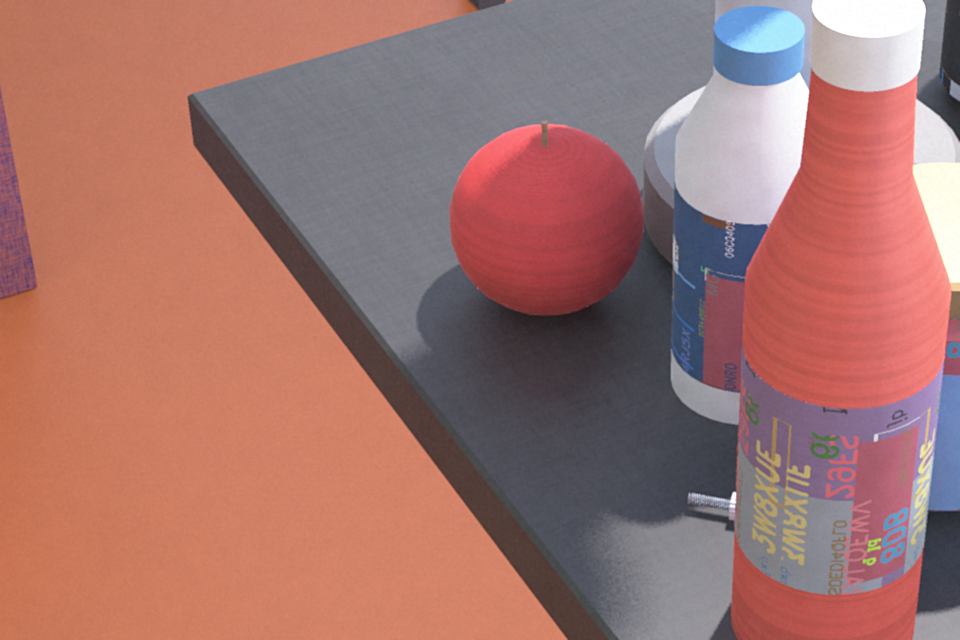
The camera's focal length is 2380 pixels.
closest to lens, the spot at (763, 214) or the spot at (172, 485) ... The spot at (763, 214)
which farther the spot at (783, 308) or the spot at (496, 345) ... The spot at (496, 345)
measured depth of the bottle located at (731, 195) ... 80.1 centimeters
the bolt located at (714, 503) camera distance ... 82.0 centimeters
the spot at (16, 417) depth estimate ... 214.2 centimeters
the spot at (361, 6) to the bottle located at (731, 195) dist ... 193.3 centimeters
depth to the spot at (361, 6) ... 269.6 centimeters
